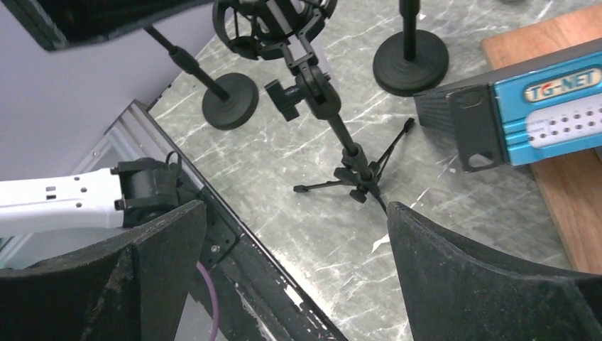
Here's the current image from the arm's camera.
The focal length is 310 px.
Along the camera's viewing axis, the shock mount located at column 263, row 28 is 20 cm out.
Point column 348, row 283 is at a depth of 41 cm.
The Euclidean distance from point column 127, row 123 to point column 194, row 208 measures 60 cm.
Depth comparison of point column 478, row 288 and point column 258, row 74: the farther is point column 258, row 74.
